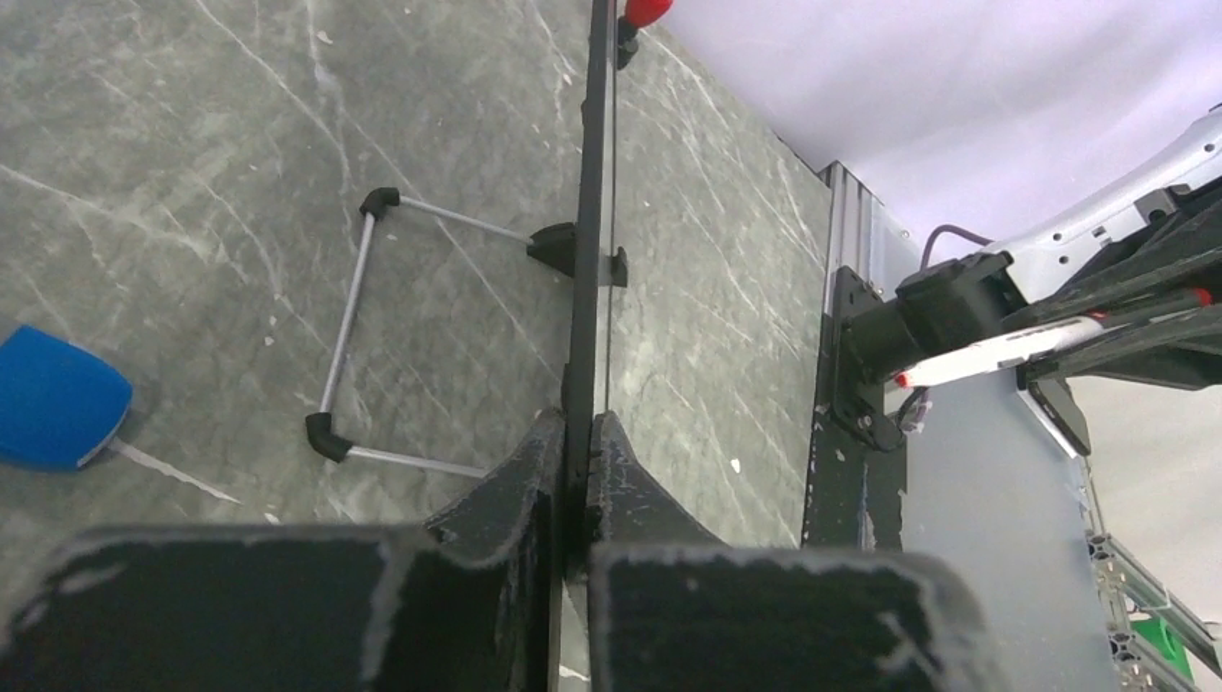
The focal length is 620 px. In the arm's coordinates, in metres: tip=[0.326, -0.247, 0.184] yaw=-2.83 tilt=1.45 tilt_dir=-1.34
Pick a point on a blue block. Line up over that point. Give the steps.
Blue block: at (65, 395)
Going straight down, the gripper lands at: (369, 555)
Error right in the picture: about -0.121 m
Error up in the picture: about 0.035 m
Picture right, in the arm's axes = (cos(yaw), sin(yaw)) = (cos(-2.83), sin(-2.83)) = (-0.952, -0.307)
Picture up, in the arm's axes = (-sin(yaw), cos(yaw)) = (0.307, -0.952)
Move = error right * picture right + error up * picture up = -0.121 * (-0.952, -0.307) + 0.035 * (0.307, -0.952) = (0.126, 0.004) m
Goal = tip + move = (0.326, -0.247) + (0.126, 0.004) = (0.452, -0.243) m
Length of the move = sqrt(0.126^2 + 0.004^2) = 0.126 m
Lined up before the move (within 0.02 m)? 0.126 >= 0.02, so no
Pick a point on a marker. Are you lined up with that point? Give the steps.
Marker: at (1003, 352)
Going straight down, the gripper lands at: (369, 555)
Error right in the picture: about 0.117 m
Error up in the picture: about 0.035 m
Picture right, in the arm's axes = (cos(yaw), sin(yaw)) = (cos(-2.83), sin(-2.83)) = (-0.952, -0.307)
Picture up, in the arm's axes = (-sin(yaw), cos(yaw)) = (0.307, -0.952)
Move = error right * picture right + error up * picture up = 0.117 * (-0.952, -0.307) + 0.035 * (0.307, -0.952) = (-0.101, -0.069) m
Goal = tip + move = (0.326, -0.247) + (-0.101, -0.069) = (0.225, -0.316) m
Length of the move = sqrt((-0.101)^2 + (-0.069)^2) = 0.122 m
Lined up (within 0.02 m)? 0.122 >= 0.02, so no
